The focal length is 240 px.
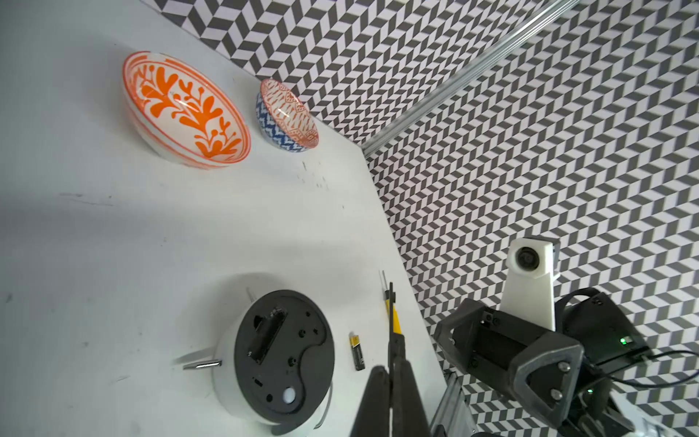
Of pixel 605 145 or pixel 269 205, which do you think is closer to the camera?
pixel 269 205

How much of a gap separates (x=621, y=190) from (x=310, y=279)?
698mm

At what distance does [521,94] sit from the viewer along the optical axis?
647 millimetres

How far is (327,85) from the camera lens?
23.32 inches

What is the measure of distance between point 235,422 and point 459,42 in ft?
2.731

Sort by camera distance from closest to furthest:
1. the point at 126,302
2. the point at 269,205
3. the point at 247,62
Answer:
the point at 126,302 → the point at 269,205 → the point at 247,62

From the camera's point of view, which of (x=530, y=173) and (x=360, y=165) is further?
(x=360, y=165)

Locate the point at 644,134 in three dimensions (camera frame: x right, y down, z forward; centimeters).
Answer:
(60.5, -20.4, 53.4)

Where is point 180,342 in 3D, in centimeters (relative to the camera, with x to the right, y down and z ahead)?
(-17.2, 9.4, 22.2)

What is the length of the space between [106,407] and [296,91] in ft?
1.918

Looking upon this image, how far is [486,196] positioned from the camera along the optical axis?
68.1 cm

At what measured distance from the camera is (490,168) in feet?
2.223

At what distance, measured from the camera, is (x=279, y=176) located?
43.4cm

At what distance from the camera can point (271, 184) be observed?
0.407 meters

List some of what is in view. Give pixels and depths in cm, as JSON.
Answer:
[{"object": "alarm", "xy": [281, 352], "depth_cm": 24.9}, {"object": "table", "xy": [113, 246], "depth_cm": 21.0}]

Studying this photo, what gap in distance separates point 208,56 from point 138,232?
331 mm

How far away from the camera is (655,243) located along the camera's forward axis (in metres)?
0.519

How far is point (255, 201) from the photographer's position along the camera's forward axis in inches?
14.29
